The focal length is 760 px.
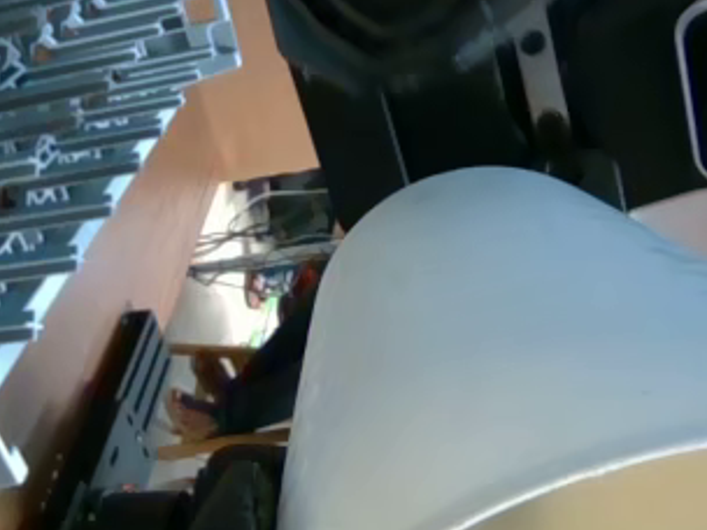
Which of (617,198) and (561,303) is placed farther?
(617,198)

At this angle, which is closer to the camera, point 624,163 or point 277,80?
point 624,163

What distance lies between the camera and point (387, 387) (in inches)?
3.28

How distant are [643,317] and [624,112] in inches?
4.84

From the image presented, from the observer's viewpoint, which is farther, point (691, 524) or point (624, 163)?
point (624, 163)

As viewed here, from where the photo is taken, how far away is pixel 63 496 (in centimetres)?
47.6

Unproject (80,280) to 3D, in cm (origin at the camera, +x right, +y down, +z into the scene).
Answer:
(-20.5, 1.2, 54.9)

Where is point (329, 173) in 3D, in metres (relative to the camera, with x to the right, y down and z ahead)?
(-0.007, -0.023, 0.190)

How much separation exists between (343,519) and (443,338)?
0.083ft

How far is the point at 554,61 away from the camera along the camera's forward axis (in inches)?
7.37

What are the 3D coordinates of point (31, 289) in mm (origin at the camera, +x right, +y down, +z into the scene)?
(-173, 13, 390)

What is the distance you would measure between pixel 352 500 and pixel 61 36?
526mm

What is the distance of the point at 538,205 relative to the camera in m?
0.119

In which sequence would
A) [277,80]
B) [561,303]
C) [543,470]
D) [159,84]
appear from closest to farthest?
[543,470] < [561,303] < [159,84] < [277,80]

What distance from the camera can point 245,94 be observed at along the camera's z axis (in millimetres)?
869

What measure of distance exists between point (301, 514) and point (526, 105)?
0.139m

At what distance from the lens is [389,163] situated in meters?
0.187

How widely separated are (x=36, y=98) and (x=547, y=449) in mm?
448

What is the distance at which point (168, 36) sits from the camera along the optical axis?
0.631m

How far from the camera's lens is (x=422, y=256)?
0.111m

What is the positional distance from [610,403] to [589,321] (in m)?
0.015

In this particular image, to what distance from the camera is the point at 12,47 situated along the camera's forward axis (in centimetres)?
46.7

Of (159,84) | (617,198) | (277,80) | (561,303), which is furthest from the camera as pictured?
(277,80)
